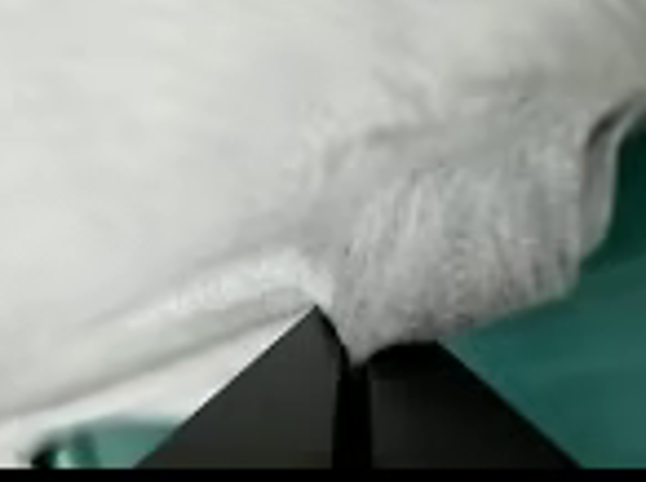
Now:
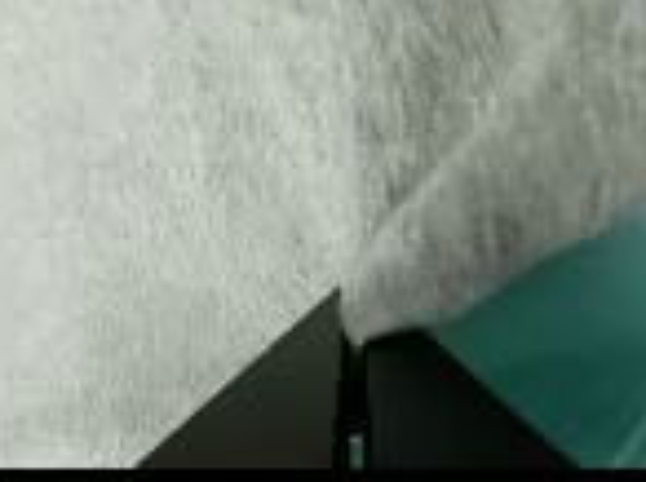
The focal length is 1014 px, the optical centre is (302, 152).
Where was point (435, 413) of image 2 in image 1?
on the gripper
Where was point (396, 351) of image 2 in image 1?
on the gripper
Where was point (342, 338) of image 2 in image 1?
on the gripper
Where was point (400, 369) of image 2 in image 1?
on the gripper
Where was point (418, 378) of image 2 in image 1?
on the gripper
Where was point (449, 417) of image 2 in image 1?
on the gripper
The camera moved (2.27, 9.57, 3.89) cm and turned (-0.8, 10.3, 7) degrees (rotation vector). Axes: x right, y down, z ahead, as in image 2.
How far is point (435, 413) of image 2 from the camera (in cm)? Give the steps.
Match in image 1: it moves with the camera, so can't triangulate
Depth ~ 11.8 cm
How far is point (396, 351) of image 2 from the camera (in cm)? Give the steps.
Match in image 1: it moves with the camera, so can't triangulate
Depth ~ 13.8 cm
